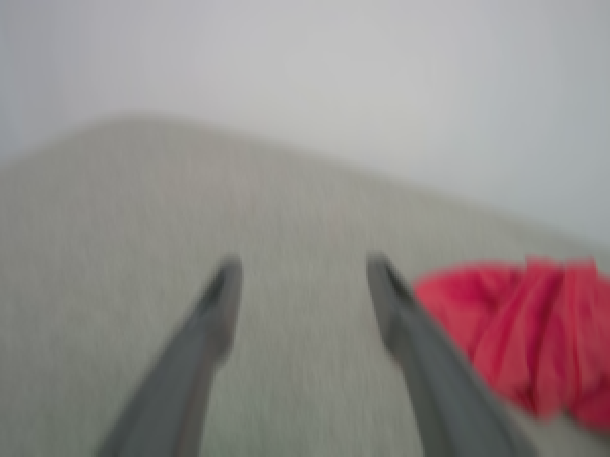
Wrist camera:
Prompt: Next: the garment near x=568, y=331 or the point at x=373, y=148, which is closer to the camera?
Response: The garment near x=568, y=331, I think.

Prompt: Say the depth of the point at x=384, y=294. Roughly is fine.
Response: 9 cm.

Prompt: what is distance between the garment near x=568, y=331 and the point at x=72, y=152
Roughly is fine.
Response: The distance is about 46 cm.

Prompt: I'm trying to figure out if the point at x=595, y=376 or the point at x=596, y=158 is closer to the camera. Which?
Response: The closer one is the point at x=595, y=376.

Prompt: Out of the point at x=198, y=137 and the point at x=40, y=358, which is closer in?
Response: The point at x=40, y=358, I think.

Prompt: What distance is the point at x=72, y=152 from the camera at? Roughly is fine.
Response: Approximately 33 cm.

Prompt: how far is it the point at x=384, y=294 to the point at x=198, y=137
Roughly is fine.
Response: That's roughly 39 cm.

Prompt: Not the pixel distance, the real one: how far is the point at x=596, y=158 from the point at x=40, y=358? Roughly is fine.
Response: About 83 cm apart.

